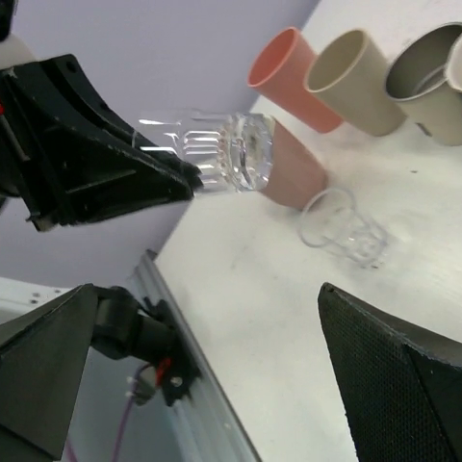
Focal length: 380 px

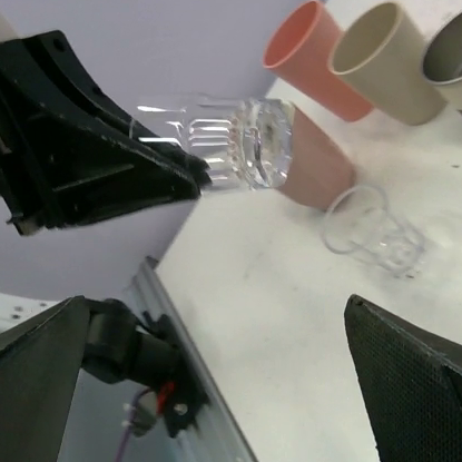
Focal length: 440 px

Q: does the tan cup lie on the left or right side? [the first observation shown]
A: right
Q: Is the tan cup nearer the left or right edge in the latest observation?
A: right
